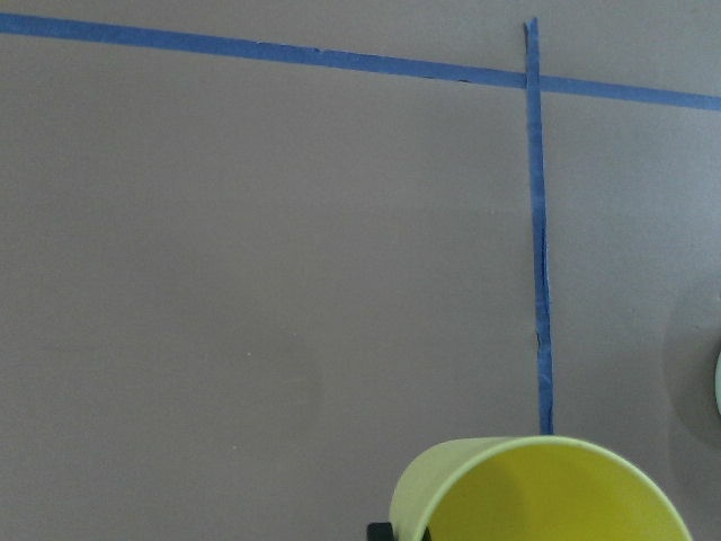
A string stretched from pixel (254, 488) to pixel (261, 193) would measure 15 cm.
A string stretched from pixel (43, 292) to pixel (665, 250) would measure 36 cm.
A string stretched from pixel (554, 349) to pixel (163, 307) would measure 22 cm.
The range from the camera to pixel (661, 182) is 35 cm.
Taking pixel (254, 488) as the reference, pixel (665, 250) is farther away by 8 cm.
